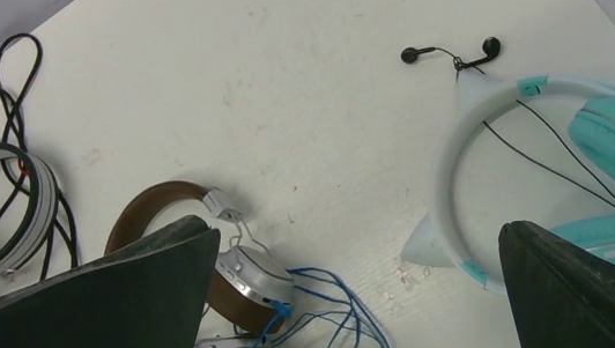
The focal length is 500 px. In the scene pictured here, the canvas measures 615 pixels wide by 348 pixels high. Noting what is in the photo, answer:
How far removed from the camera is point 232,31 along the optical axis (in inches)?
21.24

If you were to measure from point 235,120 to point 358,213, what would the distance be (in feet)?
0.536

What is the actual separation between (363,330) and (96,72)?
1.384 feet

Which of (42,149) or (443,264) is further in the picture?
(42,149)

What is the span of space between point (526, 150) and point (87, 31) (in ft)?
1.699

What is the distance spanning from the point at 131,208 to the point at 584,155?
0.415 m

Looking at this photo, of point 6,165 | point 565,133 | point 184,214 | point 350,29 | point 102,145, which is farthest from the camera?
point 6,165

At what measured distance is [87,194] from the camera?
0.572 meters

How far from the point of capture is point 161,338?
4.60 inches

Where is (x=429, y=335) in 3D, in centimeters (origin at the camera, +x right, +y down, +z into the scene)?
(9.9, 13.1, 39.9)

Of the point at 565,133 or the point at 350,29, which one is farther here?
the point at 350,29

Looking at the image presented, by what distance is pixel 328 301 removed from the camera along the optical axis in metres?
0.440

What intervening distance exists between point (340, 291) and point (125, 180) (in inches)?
10.51

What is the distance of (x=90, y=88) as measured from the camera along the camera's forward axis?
60.2cm

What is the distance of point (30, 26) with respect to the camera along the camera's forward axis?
0.666 metres

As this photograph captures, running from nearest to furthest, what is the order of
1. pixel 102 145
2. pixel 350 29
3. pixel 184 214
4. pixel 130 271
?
1. pixel 130 271
2. pixel 350 29
3. pixel 184 214
4. pixel 102 145

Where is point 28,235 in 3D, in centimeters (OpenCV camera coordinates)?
(-27.8, 6.1, 53.8)

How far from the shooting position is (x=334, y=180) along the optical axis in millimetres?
460

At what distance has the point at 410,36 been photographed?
0.458 meters

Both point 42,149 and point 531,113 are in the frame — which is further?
point 42,149

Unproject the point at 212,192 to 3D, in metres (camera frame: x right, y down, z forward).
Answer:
(-0.085, 0.017, 0.472)

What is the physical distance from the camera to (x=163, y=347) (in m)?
0.118

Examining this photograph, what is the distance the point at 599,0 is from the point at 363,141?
0.237 m
